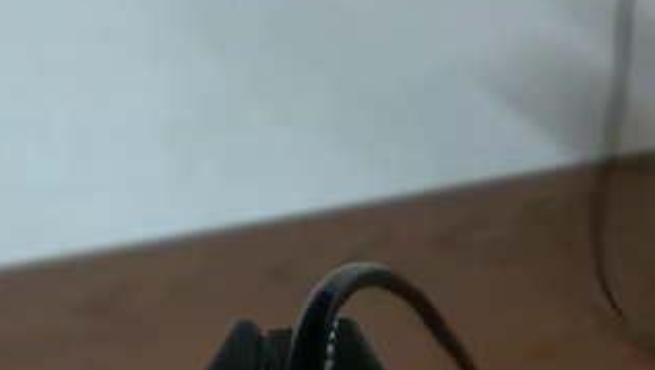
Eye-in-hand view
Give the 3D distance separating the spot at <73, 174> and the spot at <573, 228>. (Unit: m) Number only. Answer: 0.597
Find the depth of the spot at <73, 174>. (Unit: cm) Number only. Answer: 73.9
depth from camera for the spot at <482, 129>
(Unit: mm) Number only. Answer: 886
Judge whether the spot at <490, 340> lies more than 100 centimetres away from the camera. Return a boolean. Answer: false
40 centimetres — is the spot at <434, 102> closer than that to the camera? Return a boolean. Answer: false
